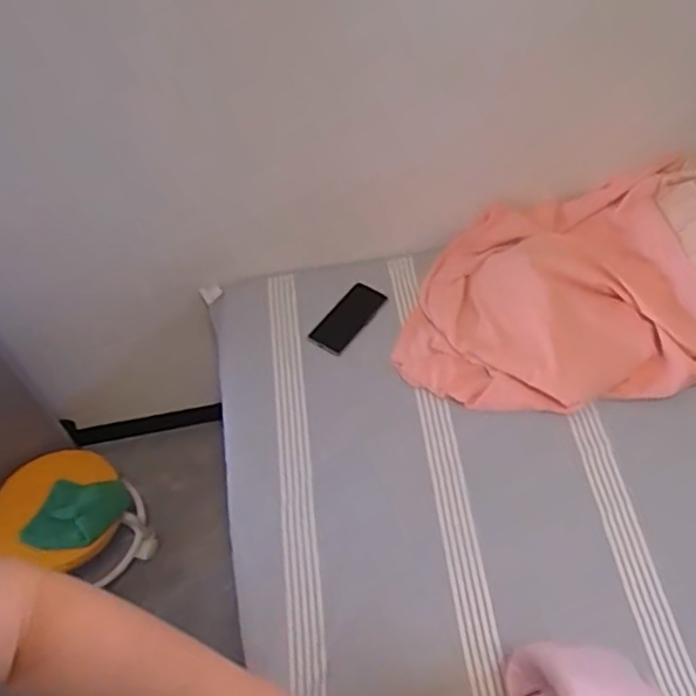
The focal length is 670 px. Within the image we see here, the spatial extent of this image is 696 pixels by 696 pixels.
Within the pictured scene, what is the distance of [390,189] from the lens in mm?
1086

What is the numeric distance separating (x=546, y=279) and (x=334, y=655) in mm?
699

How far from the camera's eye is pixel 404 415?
3.730 ft

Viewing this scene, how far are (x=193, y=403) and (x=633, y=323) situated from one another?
955 mm

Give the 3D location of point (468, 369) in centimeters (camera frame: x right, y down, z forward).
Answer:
(20.1, 3.6, 112.4)

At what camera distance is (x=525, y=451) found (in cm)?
107.4

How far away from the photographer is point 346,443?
1.139 m

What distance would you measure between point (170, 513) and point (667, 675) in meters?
1.000

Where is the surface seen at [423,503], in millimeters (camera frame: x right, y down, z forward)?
(120, 247, 1069)

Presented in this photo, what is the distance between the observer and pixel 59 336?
1.305 m

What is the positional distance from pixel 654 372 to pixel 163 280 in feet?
2.816

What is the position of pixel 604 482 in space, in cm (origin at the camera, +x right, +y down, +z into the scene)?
(39.5, 20.7, 103.9)

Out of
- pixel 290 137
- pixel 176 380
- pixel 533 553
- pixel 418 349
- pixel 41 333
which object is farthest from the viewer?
pixel 176 380

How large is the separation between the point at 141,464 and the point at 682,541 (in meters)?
1.162

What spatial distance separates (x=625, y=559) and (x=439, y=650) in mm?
307

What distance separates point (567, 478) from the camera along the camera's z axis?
3.422ft

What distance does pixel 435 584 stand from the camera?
98.3 centimetres

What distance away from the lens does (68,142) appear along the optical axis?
0.841 meters

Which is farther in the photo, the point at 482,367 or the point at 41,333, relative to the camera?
the point at 41,333

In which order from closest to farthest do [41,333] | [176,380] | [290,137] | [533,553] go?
1. [290,137]
2. [533,553]
3. [41,333]
4. [176,380]

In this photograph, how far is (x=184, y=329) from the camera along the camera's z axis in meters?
1.363

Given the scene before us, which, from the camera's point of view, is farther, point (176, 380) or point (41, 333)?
point (176, 380)

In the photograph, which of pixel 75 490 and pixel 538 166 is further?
pixel 75 490
